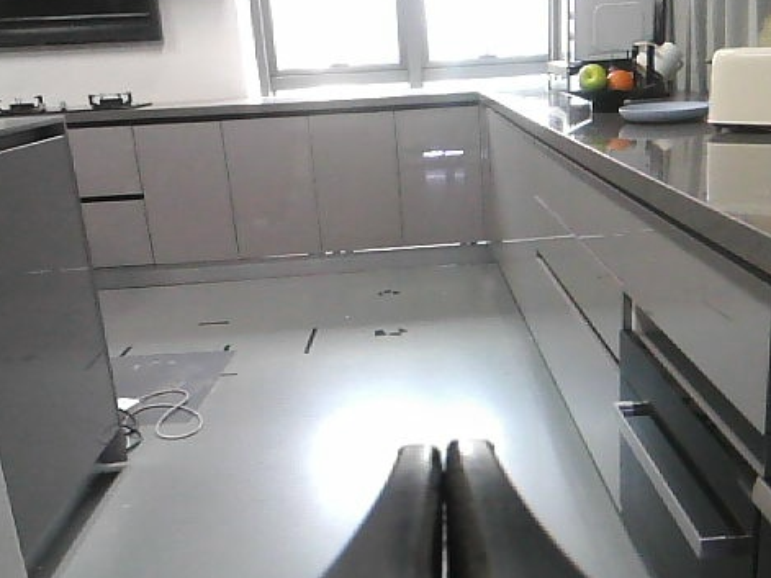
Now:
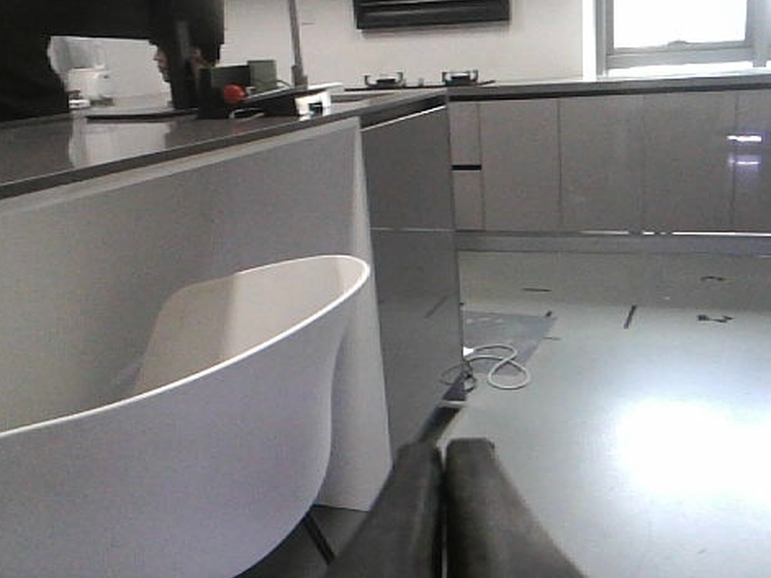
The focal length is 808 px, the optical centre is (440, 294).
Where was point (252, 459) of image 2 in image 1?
out of view
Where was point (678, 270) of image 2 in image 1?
[358, 288]
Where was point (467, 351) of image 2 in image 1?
[128, 402]
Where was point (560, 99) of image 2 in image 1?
[222, 122]
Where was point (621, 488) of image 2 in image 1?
[297, 525]
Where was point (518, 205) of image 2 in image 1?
[190, 234]
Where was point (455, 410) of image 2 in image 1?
[116, 473]
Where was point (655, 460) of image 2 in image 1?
[333, 488]
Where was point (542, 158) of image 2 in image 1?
[211, 183]
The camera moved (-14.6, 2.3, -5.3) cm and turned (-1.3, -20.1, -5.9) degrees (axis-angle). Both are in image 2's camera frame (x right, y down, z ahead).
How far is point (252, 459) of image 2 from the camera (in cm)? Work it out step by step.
Match in image 1: out of view, so can't triangulate
Depth ≈ 87.5 cm
